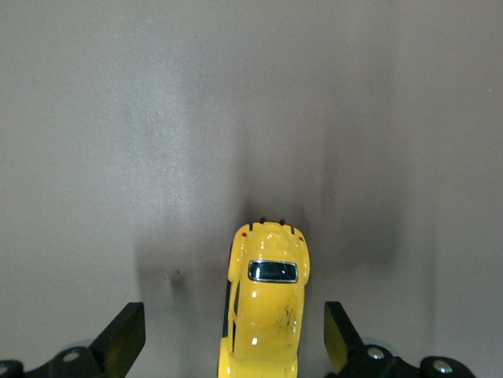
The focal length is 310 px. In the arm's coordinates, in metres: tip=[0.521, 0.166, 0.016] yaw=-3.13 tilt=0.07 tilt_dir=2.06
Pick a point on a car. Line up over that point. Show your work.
Car: pixel (268, 314)
Spot straight below the gripper: (234, 307)
Error right in the image ≈ 0.017 m
Error up in the image ≈ 0.006 m, ignoring height (the point only appears below the landing spot because of the viewpoint)
Image right, in the arm's axes = (cos(yaw), sin(yaw)) = (cos(-3.13), sin(-3.13)) = (-1.000, -0.012)
Image up, in the arm's axes = (-sin(yaw), cos(yaw)) = (0.012, -1.000)
Move = error right × image right + error up × image up = 0.017 × (-1.000, -0.012) + 0.006 × (0.012, -1.000) = (-0.017, -0.006) m
Goal = tip + move = (0.521, 0.166) + (-0.017, -0.006) = (0.504, 0.160) m
Length of the move = √((-0.017)² + (-0.006)²) = 0.018 m
Lined up before the move (within 0.02 m)? 0.018 < 0.02, so yes
